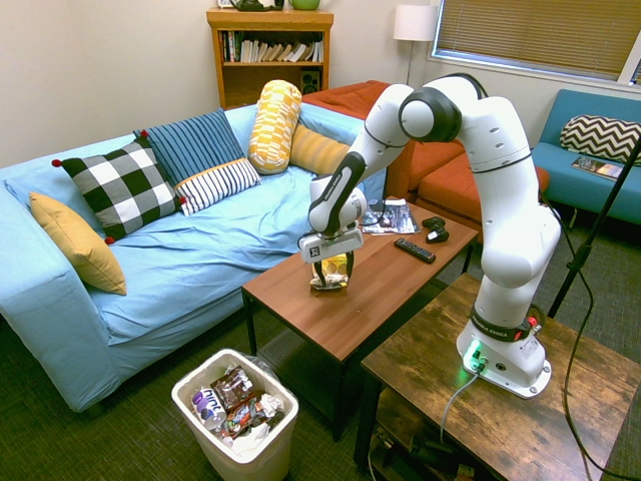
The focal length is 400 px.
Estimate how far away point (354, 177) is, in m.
0.93
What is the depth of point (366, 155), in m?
0.91
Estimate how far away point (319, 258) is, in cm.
120.7
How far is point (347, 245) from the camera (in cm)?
122.7
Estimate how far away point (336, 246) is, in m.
1.21
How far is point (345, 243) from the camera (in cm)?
122.3
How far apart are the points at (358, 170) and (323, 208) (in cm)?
14.6
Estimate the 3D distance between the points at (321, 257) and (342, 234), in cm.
9.3
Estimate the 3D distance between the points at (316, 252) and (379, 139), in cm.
42.8
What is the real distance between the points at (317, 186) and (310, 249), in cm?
19.2
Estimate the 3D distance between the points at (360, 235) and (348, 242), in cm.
4.2
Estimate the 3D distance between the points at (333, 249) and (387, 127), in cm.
45.7
